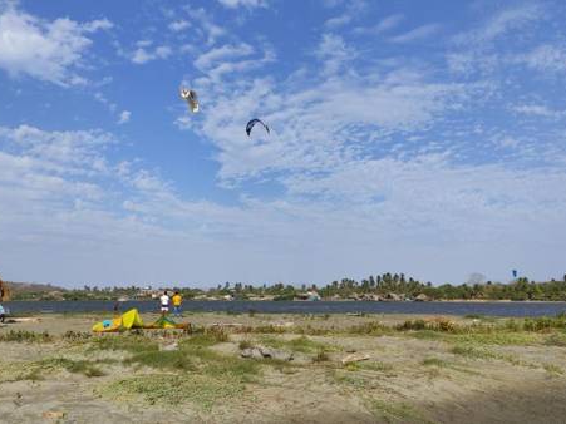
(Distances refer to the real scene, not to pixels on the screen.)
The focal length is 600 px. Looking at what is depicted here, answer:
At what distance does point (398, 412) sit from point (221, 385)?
414cm

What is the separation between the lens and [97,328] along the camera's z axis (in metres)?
28.8

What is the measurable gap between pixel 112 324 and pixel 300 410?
1879 cm

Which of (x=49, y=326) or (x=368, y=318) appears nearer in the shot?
(x=49, y=326)

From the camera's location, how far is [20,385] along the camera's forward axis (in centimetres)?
1417

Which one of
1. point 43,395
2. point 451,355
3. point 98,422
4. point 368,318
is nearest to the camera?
point 98,422

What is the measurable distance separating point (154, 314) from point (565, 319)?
32.7 m

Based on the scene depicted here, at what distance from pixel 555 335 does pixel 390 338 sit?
857 centimetres

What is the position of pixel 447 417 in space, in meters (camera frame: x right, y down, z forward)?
(3.67, 4.58, 13.42)

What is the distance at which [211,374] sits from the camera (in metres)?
15.7

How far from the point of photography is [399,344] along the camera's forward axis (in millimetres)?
24285

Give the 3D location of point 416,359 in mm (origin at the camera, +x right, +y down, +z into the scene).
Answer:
(4422, 4905, 19970)

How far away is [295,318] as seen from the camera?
50.4 m

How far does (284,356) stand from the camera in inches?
747

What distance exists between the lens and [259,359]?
1851cm

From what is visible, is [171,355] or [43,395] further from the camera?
[171,355]

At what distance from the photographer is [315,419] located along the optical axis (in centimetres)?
1216

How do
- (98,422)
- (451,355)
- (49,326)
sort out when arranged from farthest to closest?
(49,326), (451,355), (98,422)

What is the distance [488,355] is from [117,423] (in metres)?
14.6

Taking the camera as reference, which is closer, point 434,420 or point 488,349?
point 434,420

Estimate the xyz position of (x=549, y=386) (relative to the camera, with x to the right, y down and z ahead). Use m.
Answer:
(7.71, 5.07, 17.43)

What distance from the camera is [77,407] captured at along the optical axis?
40.3ft

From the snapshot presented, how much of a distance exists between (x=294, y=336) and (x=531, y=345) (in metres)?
10.1
